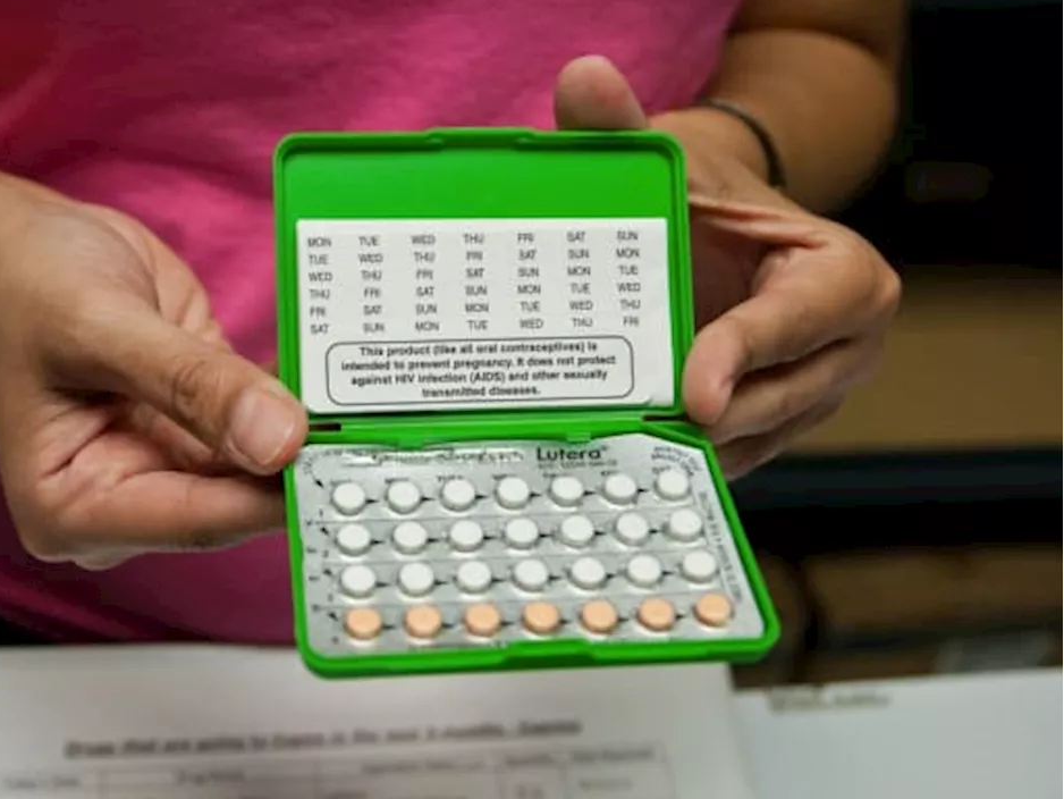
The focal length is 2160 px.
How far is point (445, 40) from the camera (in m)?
0.515
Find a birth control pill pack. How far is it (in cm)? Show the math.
Position in the image: (501, 409)
Opposite edges: (422, 134), (571, 661)
Span in pixels = √((571 − 422)² + (661 − 134)²) = 548 px
Real span ≈ 11.5 cm
Depth = focal length × real span ÷ span in pixels = 2160 × 11.5 ÷ 548 = 45.3 cm
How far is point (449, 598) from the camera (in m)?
0.432
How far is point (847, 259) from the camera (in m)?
0.491
